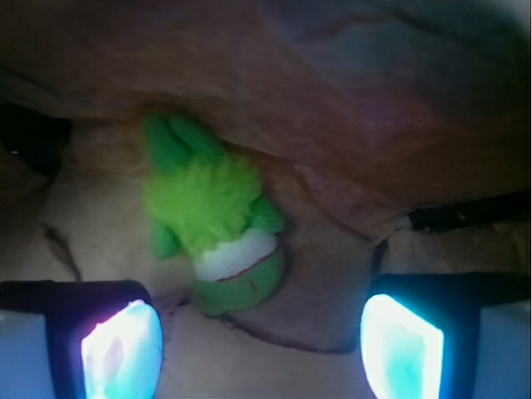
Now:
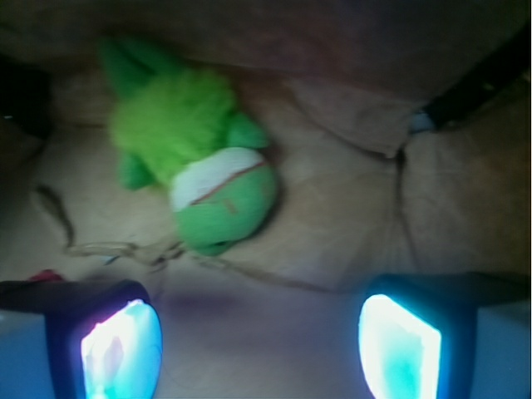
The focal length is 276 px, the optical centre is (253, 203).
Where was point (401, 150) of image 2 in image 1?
[385, 240]
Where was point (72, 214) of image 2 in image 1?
[80, 261]
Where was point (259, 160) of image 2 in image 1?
[277, 243]
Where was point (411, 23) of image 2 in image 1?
[418, 170]
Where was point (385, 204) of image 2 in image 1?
[365, 276]
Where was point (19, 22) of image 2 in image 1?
[64, 87]
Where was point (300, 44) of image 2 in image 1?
[324, 153]
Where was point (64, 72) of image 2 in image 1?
[90, 125]
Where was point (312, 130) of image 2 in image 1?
[312, 206]
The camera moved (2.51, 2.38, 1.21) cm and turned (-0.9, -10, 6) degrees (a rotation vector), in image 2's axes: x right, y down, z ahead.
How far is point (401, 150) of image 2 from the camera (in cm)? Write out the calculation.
Match in image 1: (385, 240)
Lens distortion: small
Corrected for the turn = (385, 240) rotated by (0.9, 10, -6) degrees = (453, 221)
Shift in y = 221 - 150 = 71 px
Pixels from centre = 221 - 203 = 18 px
Depth = (focal length × move down - pixels from centre × move ahead) / shift = (276 × 2.38 - 18 × 1.21) / 71 = (656.88 - 21.78) / 71 = 635.1 / 71 = 8.9 cm
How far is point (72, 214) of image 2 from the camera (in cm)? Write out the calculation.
Match in image 1: (80, 261)
Lens distortion: too large to triangulate
Estimated depth ≈ 10.9 cm
